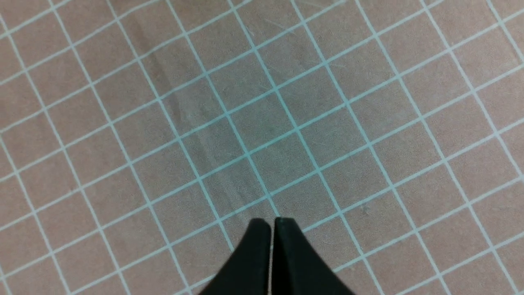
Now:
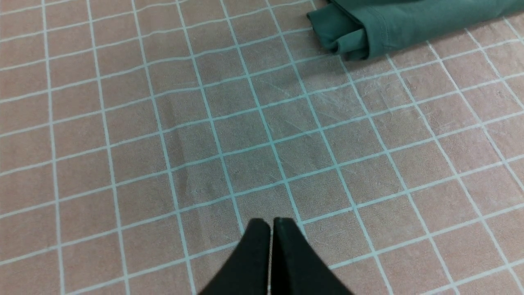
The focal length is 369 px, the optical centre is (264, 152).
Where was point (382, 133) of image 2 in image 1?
[370, 15]
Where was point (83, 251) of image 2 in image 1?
[104, 189]
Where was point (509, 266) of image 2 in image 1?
[499, 134]
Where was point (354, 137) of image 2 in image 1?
[341, 25]
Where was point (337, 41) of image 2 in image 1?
out of view
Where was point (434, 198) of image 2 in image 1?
[426, 78]
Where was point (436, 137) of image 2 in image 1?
[429, 8]
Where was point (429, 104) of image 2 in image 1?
out of view
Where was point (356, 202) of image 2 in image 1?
[348, 98]
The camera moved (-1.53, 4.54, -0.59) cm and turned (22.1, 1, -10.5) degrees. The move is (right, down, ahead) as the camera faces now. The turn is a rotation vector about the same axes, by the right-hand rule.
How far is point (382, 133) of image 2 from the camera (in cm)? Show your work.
Same point in image 1: (370, 15)
Lens distortion: small
With the camera's turn undone = (370, 15) rotated by (-22.1, -1, 10.5) degrees = (367, 182)
Disparity in y = 182 − 133 = 49 px
Pixels from centre = 182 − 152 = 30 px
Depth = (focal length × move down − pixels from centre × move ahead) ÷ disparity = (369 × 4.54 − 30 × (-0.59)) ÷ 49 = (1675.26 − (-17.7)) ÷ 49 = 1692.96 ÷ 49 = 34.6 cm
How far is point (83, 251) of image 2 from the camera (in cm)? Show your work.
Same point in image 1: (104, 189)
Lens distortion: small
With the camera's turn undone = (104, 189) rotated by (-22.1, -1, 10.5) degrees = (60, 311)
Disparity in y = 311 − 251 = 60 px
Pixels from centre = 311 − 152 = 159 px
Depth = (focal length × move down − pixels from centre × move ahead) ÷ disparity = (369 × 4.54 − 159 × (-0.59)) ÷ 60 = (1675.26 − (-93.81)) ÷ 60 = 1769.07 ÷ 60 = 29.5 cm
